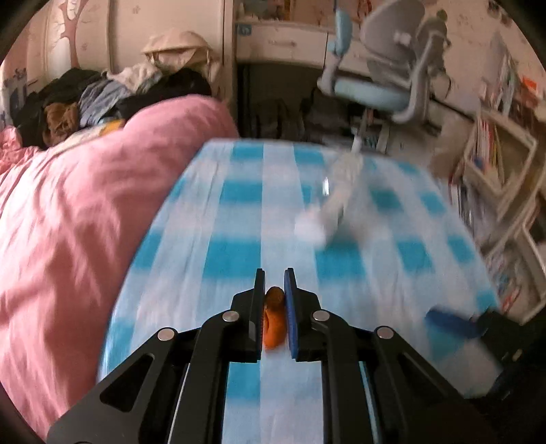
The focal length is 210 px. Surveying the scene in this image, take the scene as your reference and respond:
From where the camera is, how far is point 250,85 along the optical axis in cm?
123.6

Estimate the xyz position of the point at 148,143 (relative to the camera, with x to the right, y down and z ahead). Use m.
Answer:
(-0.216, -0.139, 0.306)

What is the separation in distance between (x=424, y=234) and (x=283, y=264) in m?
0.217

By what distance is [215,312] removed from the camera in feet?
0.543

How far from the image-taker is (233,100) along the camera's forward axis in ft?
2.873

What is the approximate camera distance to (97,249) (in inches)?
6.50

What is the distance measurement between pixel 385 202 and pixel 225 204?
0.236 metres

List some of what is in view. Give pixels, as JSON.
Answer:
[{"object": "orange scrap", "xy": [274, 320]}]

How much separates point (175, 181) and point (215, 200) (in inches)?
3.35

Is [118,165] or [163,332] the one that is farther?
[118,165]

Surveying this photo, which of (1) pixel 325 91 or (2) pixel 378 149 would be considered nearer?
(1) pixel 325 91

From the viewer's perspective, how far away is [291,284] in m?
0.106

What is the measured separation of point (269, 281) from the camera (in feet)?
0.635

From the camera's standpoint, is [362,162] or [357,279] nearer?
[357,279]

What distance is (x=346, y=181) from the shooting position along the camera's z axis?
0.742ft

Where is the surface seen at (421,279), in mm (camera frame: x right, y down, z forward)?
(179, 67, 197)

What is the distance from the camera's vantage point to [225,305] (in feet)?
0.563

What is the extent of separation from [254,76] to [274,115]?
1.120ft
